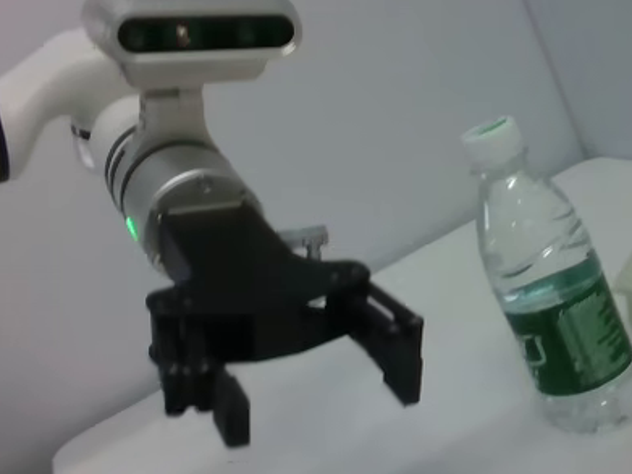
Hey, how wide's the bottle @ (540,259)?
6 cm
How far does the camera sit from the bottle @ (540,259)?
51 cm
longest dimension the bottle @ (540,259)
18 cm
